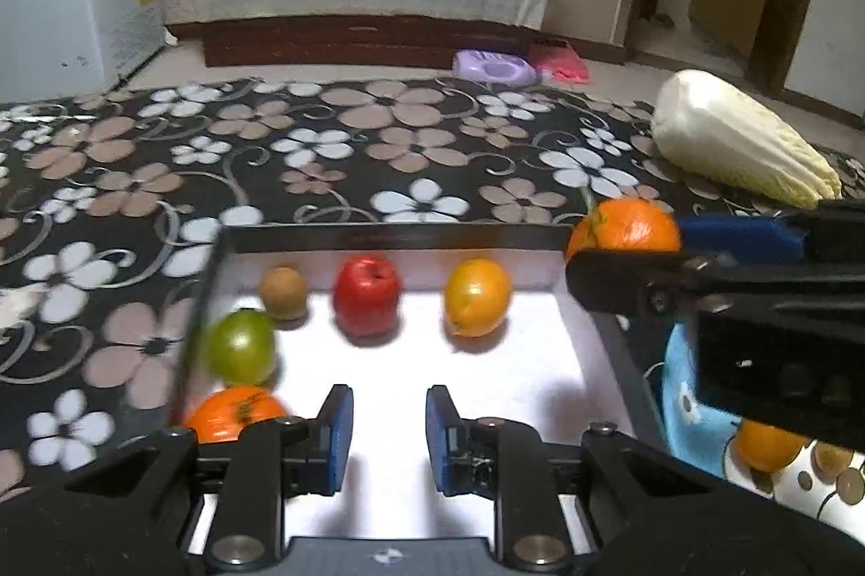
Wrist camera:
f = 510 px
For the small brown fruit at pixel (x=282, y=289), the width is two centimetres.
The smooth oval yellow fruit at pixel (x=480, y=289) measures three centimetres across.
The picture puts the small brown fruit at pixel (x=282, y=289) at a depth of twenty-three centimetres.
Going straight from the small brown fruit at pixel (x=282, y=289) to the smooth oval yellow fruit at pixel (x=480, y=289) covers nine centimetres.
